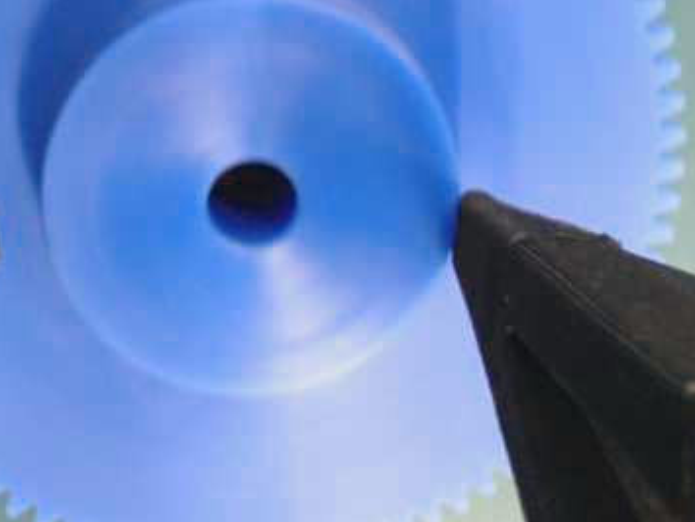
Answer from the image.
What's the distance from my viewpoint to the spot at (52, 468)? 18.9 centimeters.
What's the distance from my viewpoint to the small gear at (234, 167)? 17.4 centimeters.
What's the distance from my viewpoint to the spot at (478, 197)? 16.1 centimeters.
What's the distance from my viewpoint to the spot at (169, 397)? 18.5 centimeters.
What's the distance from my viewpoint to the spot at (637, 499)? 13.3 centimeters.
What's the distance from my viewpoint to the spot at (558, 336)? 12.9 centimeters.
